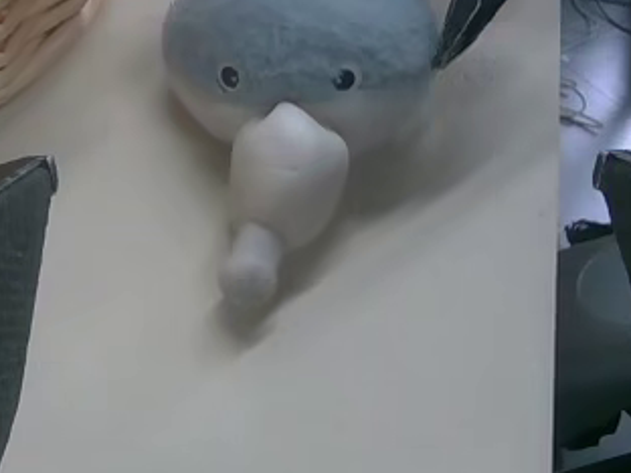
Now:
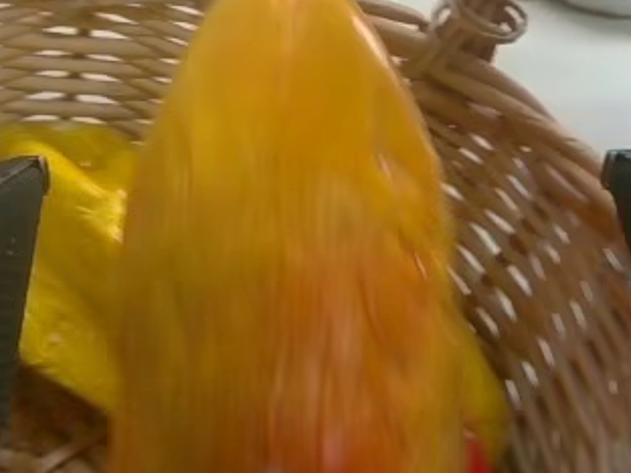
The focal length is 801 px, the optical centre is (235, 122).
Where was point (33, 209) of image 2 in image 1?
on the gripper
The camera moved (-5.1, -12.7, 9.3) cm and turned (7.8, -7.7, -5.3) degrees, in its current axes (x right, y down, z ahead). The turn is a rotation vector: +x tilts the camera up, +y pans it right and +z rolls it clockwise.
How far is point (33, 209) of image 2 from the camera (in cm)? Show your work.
Same point in image 1: it moves with the camera, so can't triangulate
Estimated depth: about 9.9 cm
